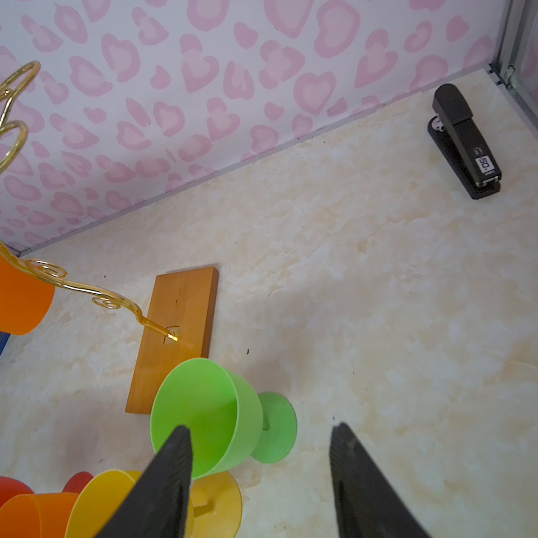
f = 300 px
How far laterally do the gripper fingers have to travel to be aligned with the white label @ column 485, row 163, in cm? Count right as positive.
+28.4
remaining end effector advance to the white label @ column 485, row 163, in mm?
319
